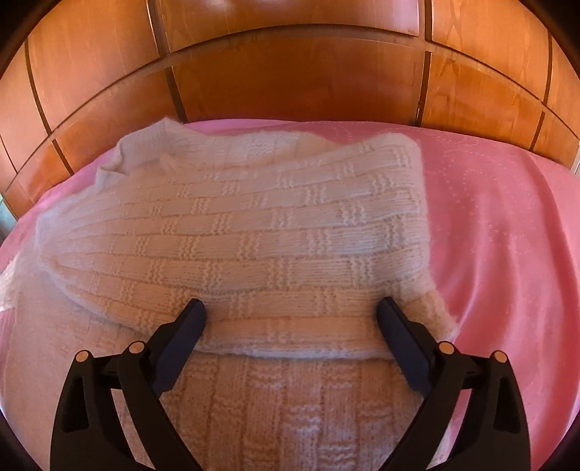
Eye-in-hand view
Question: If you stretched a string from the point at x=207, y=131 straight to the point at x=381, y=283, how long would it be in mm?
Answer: 269 millimeters

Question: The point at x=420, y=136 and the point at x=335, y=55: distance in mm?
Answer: 148 millimeters

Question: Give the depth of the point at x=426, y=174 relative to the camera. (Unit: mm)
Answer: 160 millimeters

